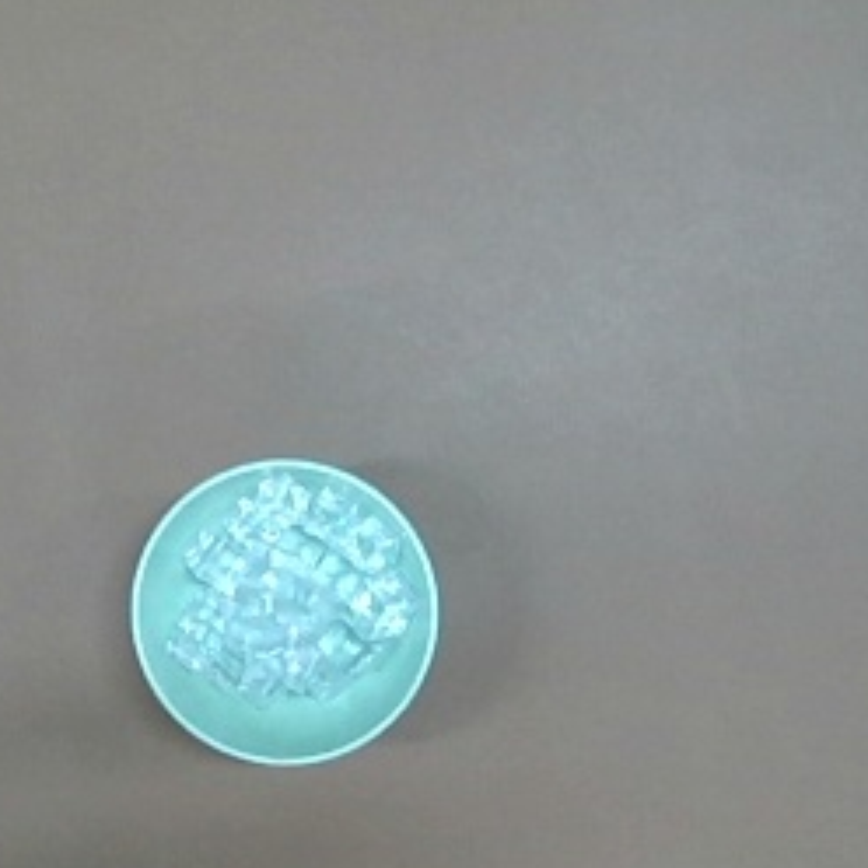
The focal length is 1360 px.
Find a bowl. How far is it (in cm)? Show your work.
Pixel: (155, 663)
Opposite edges: (131, 612), (442, 612)
Size in pixels = 442 - 131 = 311 px
Actual size: about 13.7 cm
Depth = focal length * actual size / size in pixels = 1360 * 13.7 / 311 = 59.9 cm
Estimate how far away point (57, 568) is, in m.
0.64
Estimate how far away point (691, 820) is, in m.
0.65
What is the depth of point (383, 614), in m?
0.61
